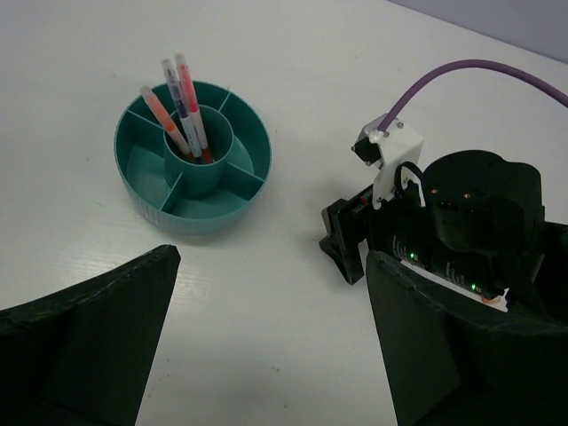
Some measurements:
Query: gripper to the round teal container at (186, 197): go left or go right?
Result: left
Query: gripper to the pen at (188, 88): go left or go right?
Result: left
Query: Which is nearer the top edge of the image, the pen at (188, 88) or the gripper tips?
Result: the pen at (188, 88)
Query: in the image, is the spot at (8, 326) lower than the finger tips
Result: yes
